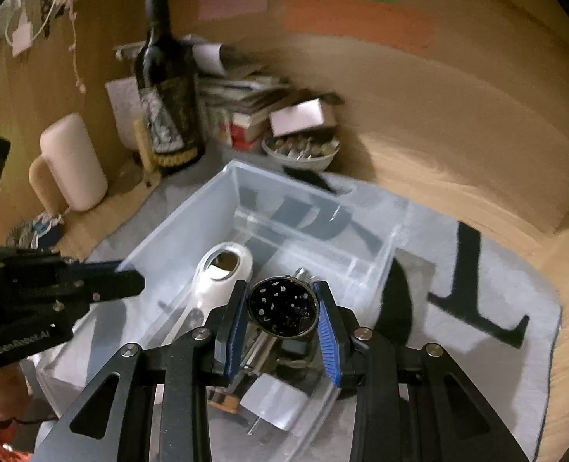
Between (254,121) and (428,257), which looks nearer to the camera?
(428,257)

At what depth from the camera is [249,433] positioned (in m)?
0.13

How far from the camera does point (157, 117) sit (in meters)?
0.23

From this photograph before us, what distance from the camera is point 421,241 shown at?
0.25 metres

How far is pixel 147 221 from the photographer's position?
26.5 cm

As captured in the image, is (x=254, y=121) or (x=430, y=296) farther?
(x=254, y=121)

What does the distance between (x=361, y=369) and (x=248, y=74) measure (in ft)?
1.21

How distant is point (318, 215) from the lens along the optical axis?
207 millimetres

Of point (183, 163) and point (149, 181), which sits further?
point (149, 181)

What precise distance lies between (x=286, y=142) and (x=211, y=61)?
149 mm

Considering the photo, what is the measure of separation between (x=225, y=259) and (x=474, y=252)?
0.30 m

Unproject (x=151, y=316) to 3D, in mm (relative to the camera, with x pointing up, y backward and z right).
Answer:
(-79, -185, -122)

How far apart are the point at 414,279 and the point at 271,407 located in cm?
18.6

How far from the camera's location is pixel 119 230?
0.831 feet

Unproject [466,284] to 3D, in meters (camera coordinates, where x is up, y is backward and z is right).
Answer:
(-0.062, -0.211, 0.209)

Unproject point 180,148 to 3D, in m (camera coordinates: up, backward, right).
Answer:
(0.104, -0.267, -0.130)

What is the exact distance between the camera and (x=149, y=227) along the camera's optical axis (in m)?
0.26

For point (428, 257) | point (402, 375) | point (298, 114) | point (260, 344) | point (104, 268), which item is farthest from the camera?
point (298, 114)

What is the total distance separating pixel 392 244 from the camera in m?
0.16

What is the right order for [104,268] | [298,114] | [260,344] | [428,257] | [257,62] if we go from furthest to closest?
[257,62] → [298,114] → [428,257] → [260,344] → [104,268]

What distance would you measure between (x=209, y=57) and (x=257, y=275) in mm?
258

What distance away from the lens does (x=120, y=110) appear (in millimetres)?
301

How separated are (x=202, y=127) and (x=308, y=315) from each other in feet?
0.93
